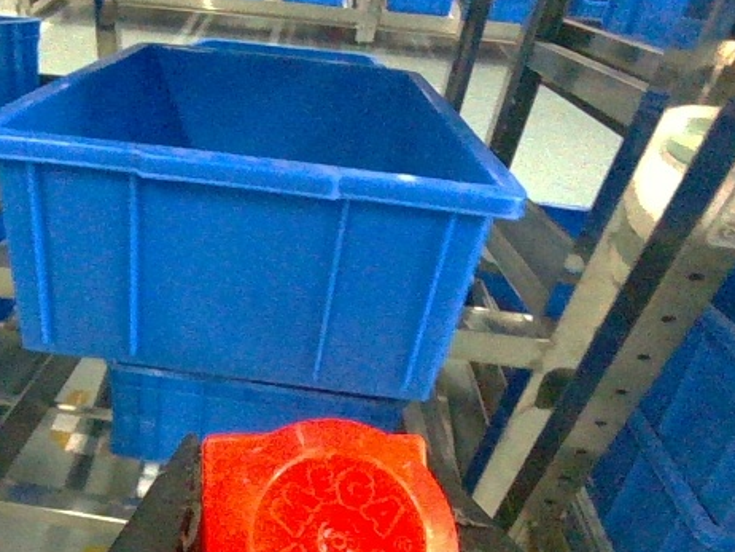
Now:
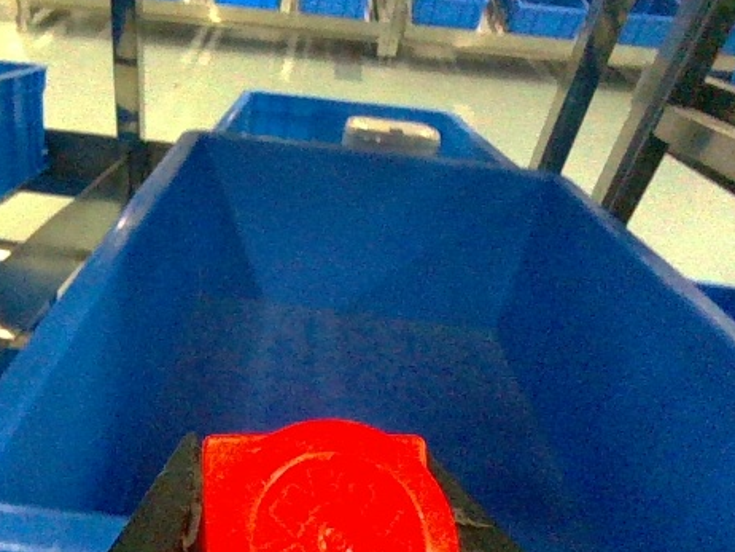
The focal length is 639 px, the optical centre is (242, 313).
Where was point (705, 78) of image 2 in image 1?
[563, 18]
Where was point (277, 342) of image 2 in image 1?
hidden
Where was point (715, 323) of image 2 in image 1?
[446, 121]
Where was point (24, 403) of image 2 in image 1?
[17, 111]
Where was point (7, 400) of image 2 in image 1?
[8, 110]
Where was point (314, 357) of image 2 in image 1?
hidden
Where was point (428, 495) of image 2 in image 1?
on the gripper
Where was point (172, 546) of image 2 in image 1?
on the gripper
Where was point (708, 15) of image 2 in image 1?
out of view
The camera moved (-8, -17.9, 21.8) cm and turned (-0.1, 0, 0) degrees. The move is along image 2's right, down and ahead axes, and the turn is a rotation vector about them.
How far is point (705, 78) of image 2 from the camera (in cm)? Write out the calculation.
In image 1: (563, 18)
Lens distortion: small
Without the rotation = (563, 18) rotated by (0.1, 0, 0) degrees = (563, 17)
Shift in x = 563 - 705 = -142 px
Pixels from centre = 563 - 242 = 321 px
Depth = (focal length * move right - pixels from centre * move ahead) / shift = (639 * (-8) - 321 * 21.8) / (-142) = (-5112 - 6997.8) / (-142) = -12109.8 / (-142) = 85.3 cm
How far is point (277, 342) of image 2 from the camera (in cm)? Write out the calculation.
In image 1: hidden, so can't triangulate
Depth ≈ 61.0 cm
